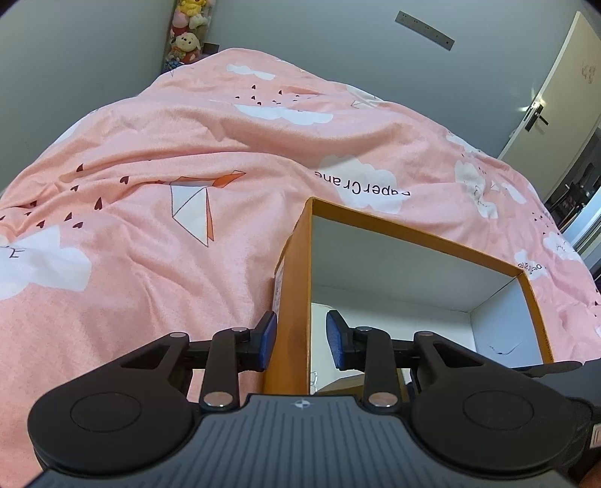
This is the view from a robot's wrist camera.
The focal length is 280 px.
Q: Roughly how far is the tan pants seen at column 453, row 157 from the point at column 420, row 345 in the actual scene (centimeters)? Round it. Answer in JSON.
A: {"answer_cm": null}
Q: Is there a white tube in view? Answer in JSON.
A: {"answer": false}
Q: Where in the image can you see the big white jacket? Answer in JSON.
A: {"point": null}
Q: Do you have the box in sight? Answer in JSON.
A: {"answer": true}
Q: The point at column 243, row 317 is how far from the camera (centimeters)? Round it. Answer in JSON.
A: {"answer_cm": 23}
Q: I'd like to know how much farther the point at column 400, row 24 is than the pink cover seen at column 150, row 158 from where the camera is. In centimeters, please. Round it. Answer in JSON.
A: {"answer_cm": 99}
Q: Which is more close to camera, the point at column 157, row 47 or the point at column 431, row 252? Answer in JSON.
A: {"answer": "point at column 431, row 252"}
